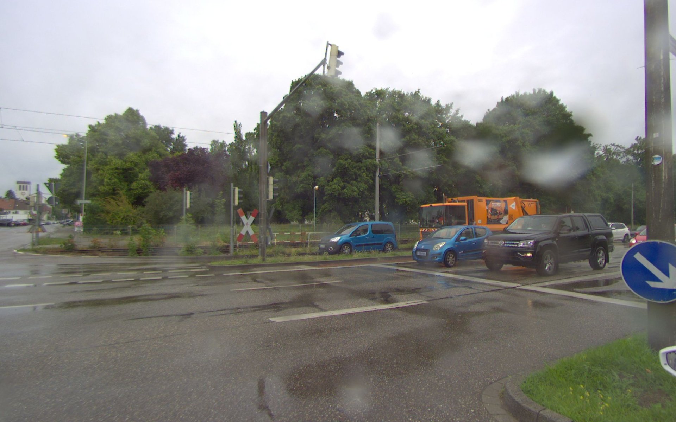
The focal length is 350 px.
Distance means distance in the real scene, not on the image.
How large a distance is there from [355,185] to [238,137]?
13346mm

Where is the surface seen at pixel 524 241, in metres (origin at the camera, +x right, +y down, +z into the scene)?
(5.31, 0.79, 10.02)

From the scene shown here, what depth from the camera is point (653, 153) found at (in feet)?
238

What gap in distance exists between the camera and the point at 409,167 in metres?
38.0

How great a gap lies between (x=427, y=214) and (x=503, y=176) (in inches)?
1224

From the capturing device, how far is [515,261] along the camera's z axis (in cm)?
1019

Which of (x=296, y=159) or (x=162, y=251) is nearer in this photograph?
(x=162, y=251)

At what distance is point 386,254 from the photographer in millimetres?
15911

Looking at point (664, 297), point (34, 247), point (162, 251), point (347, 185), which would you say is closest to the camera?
point (664, 297)

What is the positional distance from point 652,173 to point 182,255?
301 ft

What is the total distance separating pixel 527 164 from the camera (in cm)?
4900

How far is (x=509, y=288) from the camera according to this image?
10.1 m

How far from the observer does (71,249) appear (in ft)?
54.0

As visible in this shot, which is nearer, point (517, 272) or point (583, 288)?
point (583, 288)

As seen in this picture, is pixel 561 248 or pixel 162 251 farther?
pixel 162 251

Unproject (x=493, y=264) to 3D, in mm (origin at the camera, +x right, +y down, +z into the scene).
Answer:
(4628, 1499, 10502)

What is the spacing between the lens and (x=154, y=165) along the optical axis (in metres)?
37.8

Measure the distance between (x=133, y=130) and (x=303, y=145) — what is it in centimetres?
2731

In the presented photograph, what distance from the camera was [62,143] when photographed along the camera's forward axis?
4374 cm

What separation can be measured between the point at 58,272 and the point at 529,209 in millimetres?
25884

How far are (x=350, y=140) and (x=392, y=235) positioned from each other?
22.7 metres

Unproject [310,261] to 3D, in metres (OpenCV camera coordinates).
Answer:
(-1.21, 1.85, 13.83)

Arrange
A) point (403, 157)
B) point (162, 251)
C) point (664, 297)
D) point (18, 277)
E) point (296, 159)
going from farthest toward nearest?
point (403, 157)
point (296, 159)
point (162, 251)
point (18, 277)
point (664, 297)
